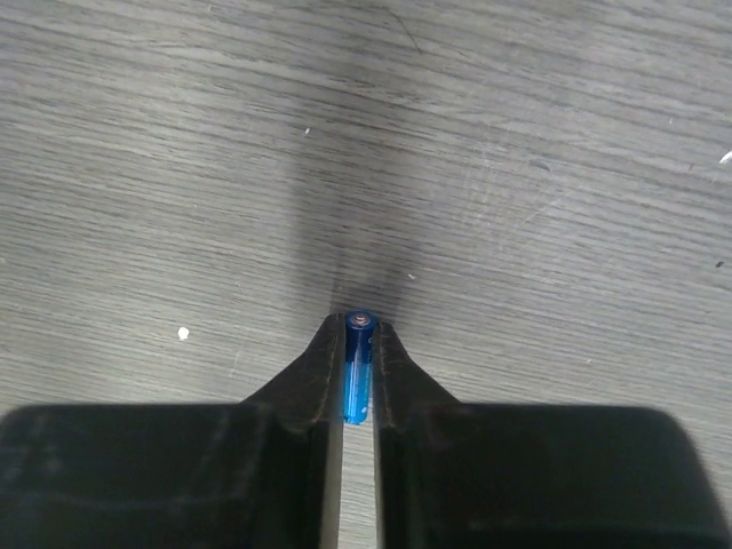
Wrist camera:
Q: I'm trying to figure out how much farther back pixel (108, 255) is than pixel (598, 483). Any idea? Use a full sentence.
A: The front-to-back separation from pixel (598, 483) back to pixel (108, 255) is 0.110 m.
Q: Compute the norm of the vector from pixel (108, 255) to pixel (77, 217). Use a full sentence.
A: The real-world distance between pixel (108, 255) and pixel (77, 217) is approximately 0.014 m.
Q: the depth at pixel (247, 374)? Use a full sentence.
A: From the viewpoint of this photo, pixel (247, 374) is 0.163 m away.
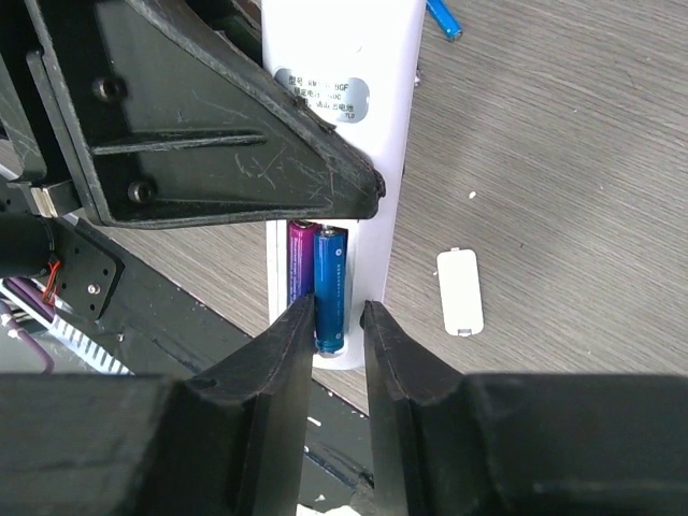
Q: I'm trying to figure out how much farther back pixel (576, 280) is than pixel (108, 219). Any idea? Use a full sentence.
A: The front-to-back separation from pixel (108, 219) back to pixel (576, 280) is 0.159 m.
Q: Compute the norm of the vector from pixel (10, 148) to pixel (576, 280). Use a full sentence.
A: The real-world distance between pixel (10, 148) and pixel (576, 280) is approximately 0.534 m.
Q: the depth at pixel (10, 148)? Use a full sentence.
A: From the viewpoint of this photo, pixel (10, 148) is 0.426 m away.
